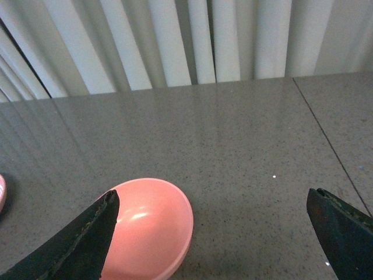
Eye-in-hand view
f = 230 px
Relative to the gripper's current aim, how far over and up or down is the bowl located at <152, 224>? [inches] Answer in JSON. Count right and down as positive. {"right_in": -2.2, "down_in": 7.3}
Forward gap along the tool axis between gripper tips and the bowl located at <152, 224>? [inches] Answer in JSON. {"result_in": 5.6}
